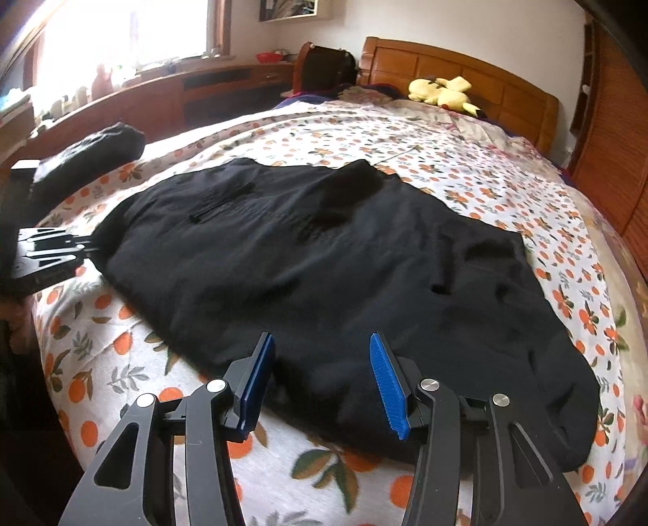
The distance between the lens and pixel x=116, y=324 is 6.2 inches.
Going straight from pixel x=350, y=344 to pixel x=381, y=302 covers 1.4 inches.
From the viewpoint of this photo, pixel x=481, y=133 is 38.2 inches away.
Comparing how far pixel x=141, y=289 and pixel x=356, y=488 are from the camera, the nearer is pixel x=356, y=488.
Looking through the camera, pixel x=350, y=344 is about 5.3 inches away.
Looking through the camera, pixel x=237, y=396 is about 2.8 inches away.
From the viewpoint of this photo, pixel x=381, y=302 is 6.0 inches away.
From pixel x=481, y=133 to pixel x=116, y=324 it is 60.0 inches.
